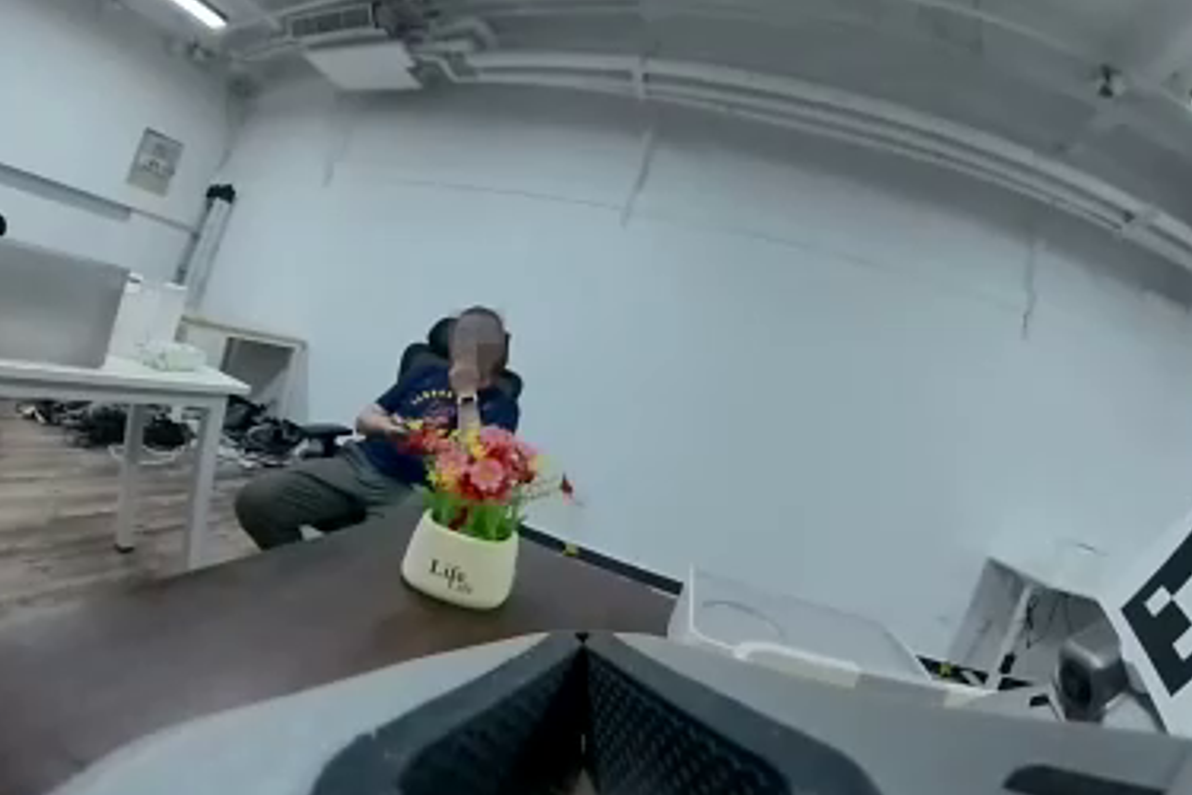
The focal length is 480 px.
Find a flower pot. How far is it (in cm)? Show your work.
Position in the image: (443, 564)
Edge pixels: (408, 551), (513, 578)
Size in the image = √((513 − 408)² + (578 − 551)²) = 108 px
Real size ≈ 11.6 cm
Depth = focal length × real size / size in the image = 480 × 11.6 / 108 = 51.6 cm
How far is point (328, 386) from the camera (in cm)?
336.3
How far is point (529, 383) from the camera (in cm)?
291.6
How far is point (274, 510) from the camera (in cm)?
124.6
